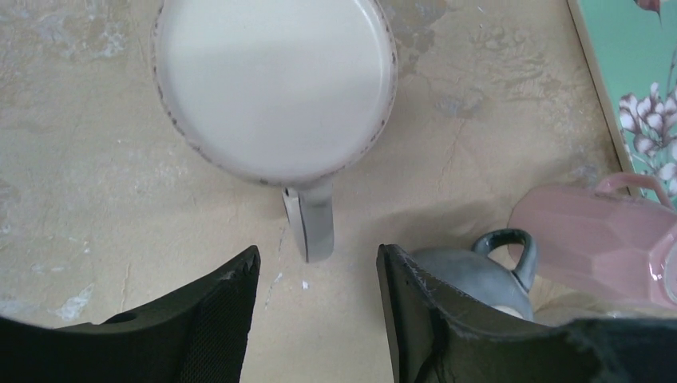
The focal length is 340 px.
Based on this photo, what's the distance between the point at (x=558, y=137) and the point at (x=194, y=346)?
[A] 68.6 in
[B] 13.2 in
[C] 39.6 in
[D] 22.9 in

[B]

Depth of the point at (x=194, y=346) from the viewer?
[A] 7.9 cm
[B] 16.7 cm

[A]

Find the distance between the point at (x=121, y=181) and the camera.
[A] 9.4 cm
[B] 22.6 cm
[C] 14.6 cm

[B]

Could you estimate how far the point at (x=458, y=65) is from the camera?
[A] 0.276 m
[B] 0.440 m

[A]

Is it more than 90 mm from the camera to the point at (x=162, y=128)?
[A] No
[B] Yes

[B]

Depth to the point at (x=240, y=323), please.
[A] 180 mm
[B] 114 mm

[B]

